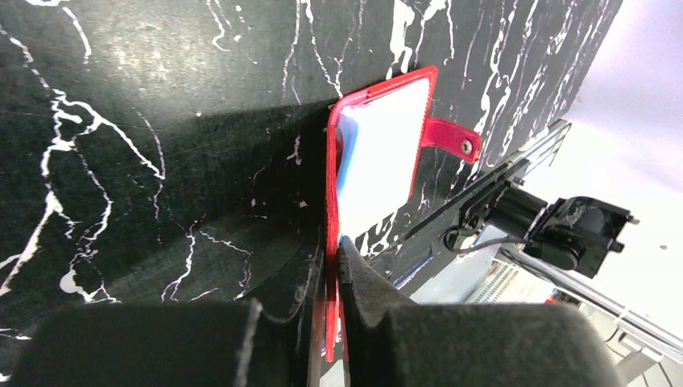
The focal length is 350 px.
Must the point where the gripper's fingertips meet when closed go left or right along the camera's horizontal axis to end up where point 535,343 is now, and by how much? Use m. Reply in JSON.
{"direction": "right", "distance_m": 0.021}

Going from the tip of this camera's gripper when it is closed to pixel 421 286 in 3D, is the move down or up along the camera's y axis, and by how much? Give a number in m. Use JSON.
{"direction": "down", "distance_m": 0.099}

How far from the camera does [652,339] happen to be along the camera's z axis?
0.655 metres

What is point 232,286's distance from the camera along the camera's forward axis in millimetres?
182

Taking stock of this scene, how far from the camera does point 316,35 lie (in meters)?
0.144

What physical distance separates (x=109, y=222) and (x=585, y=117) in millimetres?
731

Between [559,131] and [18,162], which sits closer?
[18,162]

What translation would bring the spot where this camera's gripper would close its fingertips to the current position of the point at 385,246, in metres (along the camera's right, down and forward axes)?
(0.046, 0.025, 0.154)

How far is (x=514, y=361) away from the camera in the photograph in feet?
0.100

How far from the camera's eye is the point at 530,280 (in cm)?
83.6

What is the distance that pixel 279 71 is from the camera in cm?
13.9

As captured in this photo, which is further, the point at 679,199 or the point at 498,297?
the point at 498,297

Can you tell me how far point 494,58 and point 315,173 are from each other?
0.631 ft

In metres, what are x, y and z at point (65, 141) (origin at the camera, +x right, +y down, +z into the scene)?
(-0.077, -0.016, 0.098)

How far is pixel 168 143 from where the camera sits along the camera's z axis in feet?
0.395

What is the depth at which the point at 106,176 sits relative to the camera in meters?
0.111

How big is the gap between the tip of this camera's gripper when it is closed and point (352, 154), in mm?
52

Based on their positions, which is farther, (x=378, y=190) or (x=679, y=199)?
(x=679, y=199)

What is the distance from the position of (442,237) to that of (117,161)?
0.373m

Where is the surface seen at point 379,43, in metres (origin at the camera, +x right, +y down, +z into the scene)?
(0.022, -0.077, 0.173)

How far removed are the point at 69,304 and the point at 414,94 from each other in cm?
19.0

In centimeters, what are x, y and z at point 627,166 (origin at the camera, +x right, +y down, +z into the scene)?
(50.3, -5.3, 59.2)

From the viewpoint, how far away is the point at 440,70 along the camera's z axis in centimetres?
22.7

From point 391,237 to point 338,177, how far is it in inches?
5.36

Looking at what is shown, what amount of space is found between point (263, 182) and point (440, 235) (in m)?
0.300

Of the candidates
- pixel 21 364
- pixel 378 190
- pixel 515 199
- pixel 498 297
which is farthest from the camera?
pixel 498 297

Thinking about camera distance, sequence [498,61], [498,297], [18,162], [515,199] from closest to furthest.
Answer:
[18,162], [498,61], [515,199], [498,297]
